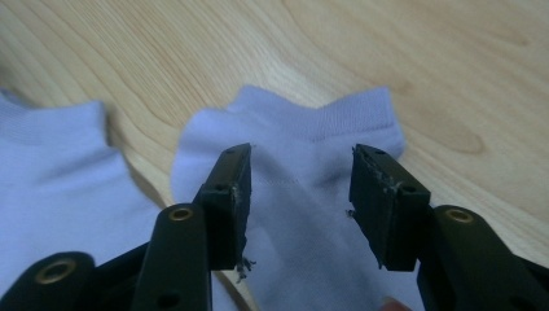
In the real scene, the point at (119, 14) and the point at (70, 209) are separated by 10.9 cm, point to point.
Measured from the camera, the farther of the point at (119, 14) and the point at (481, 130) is the point at (119, 14).
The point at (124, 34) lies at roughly 15.3 cm from the camera.
